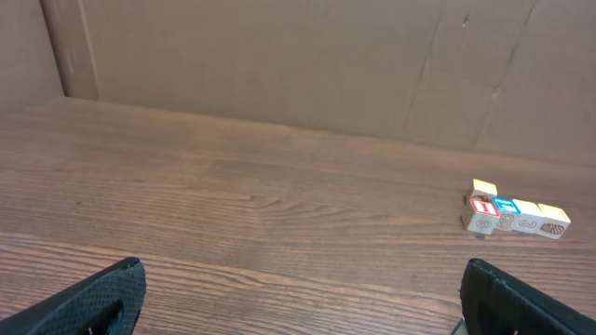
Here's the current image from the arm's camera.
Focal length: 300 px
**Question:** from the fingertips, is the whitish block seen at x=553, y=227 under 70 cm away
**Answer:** yes

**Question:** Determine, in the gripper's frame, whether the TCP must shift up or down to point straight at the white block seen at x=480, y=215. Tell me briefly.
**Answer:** It's down in the gripper's frame.

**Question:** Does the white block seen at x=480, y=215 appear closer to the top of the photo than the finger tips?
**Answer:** Yes.

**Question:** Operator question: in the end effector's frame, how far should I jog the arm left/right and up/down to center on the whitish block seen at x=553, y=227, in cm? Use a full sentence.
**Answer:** Move the gripper 32.5 cm to the right and 16.4 cm down.

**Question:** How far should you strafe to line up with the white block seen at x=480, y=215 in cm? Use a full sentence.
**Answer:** Compared with the fingertips, the white block seen at x=480, y=215 sits off to the side by 22.4 cm to the right.

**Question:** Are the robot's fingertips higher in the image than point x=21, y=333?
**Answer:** Yes.

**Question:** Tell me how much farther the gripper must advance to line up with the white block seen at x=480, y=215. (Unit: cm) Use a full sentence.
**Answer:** In the gripper's forward direction, the gap from the tips to the white block seen at x=480, y=215 measures 23.7 cm.

